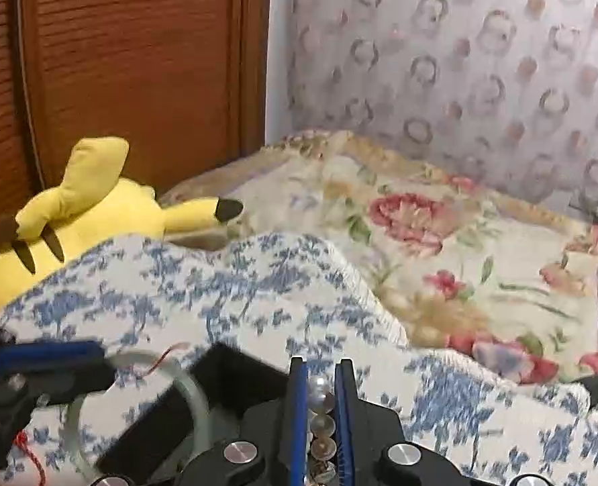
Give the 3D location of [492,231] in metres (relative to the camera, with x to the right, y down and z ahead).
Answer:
(0.540, -0.039, 1.071)

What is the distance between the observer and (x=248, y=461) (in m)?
0.07

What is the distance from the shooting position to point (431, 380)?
302mm

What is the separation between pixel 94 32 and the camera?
79.0cm

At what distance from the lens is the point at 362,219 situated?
108.3 cm

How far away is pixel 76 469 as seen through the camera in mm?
227

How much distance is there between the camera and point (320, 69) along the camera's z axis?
2.12 m

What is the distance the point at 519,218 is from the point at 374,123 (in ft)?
3.80

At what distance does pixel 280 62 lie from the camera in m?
2.20

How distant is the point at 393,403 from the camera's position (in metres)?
0.29

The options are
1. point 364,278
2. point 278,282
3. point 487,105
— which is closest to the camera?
point 278,282

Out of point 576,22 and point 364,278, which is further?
point 576,22

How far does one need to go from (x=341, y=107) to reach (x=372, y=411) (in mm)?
2224

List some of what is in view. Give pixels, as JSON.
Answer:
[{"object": "red cord", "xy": [21, 478]}]

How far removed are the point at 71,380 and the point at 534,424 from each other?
31.1cm

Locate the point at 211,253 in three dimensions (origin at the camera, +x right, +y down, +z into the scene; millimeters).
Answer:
(-174, 20, 809)

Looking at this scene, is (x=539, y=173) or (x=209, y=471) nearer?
(x=209, y=471)

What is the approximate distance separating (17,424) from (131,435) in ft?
0.33
